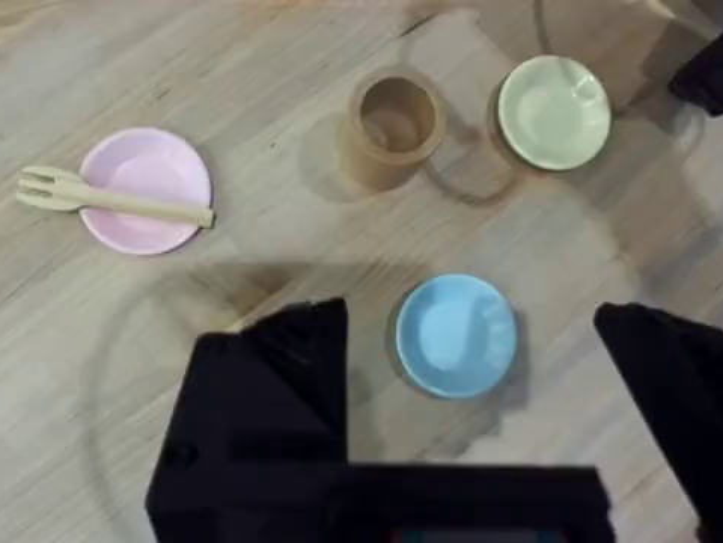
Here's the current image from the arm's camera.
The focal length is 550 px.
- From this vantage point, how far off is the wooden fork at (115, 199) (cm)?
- 32.4 centimeters
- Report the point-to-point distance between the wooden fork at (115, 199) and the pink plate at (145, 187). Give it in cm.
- 2.2 centimeters
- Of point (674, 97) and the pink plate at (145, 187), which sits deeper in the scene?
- point (674, 97)
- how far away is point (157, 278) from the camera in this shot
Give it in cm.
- 33.9 centimeters
